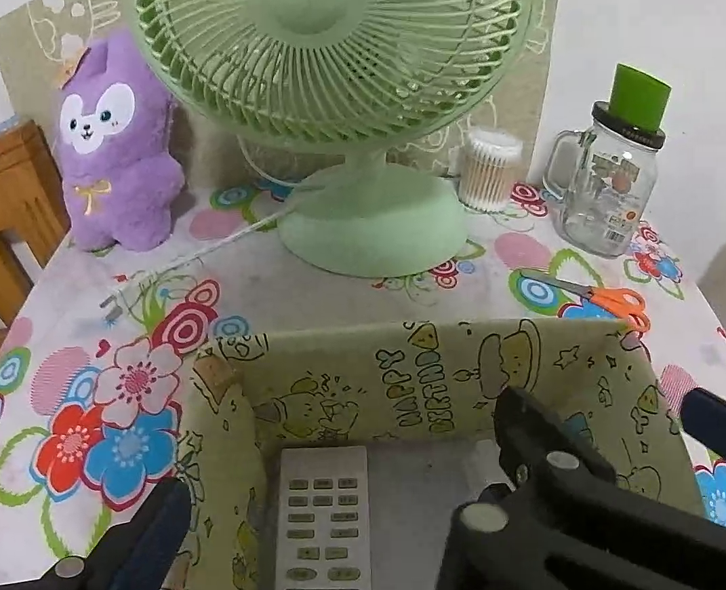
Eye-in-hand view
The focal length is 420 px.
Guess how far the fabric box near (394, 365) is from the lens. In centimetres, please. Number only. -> 16.9
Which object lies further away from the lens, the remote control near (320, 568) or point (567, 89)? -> point (567, 89)
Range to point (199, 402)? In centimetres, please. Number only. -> 13.8
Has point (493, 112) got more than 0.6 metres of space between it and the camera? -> no
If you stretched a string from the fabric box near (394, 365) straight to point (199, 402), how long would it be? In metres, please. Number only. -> 0.079
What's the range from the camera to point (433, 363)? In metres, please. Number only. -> 0.172
